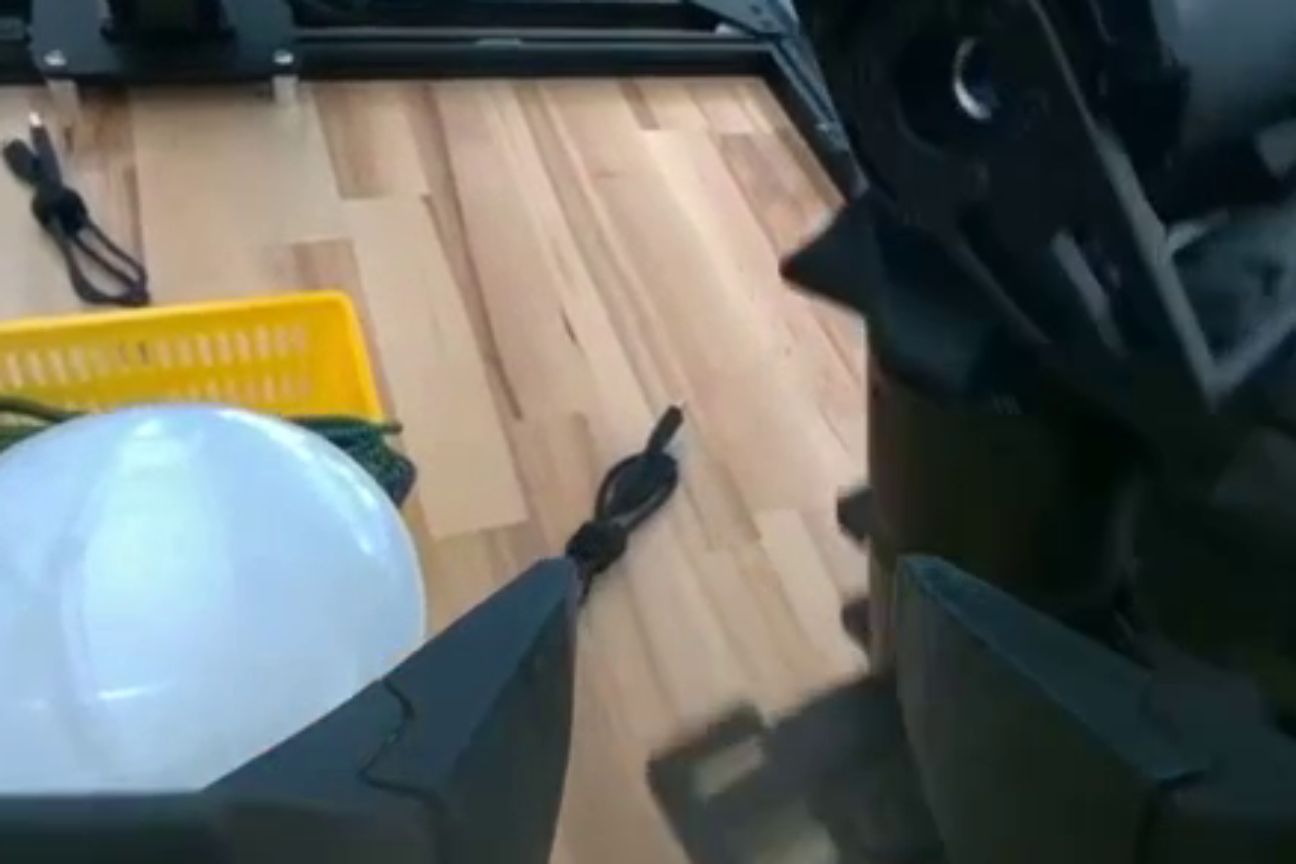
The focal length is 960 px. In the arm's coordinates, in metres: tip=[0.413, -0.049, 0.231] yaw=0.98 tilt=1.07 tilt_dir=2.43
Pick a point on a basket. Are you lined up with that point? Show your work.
Basket: pixel (267, 353)
Going straight down, the gripper lands: below the image
Gap right in the image ~ -0.122 m
Gap up in the image ~ 0.209 m
Image right, in the arm's axes = (cos(yaw), sin(yaw)) = (cos(0.98), sin(0.98)) = (0.557, 0.830)
Image up, in the arm's axes = (-sin(yaw), cos(yaw)) = (-0.830, 0.557)
Move = gap right * image right + gap up * image up = -0.122 * (0.557, 0.830) + 0.209 * (-0.830, 0.557) = (-0.241, 0.015) m
New position = tip + move = (0.413, -0.049) + (-0.241, 0.015) = (0.172, -0.034) m
Distance to move = sqrt((-0.241)**2 + 0.015**2) = 0.241 m
Lined up (within 0.02 m)? 0.241 >= 0.02, so no
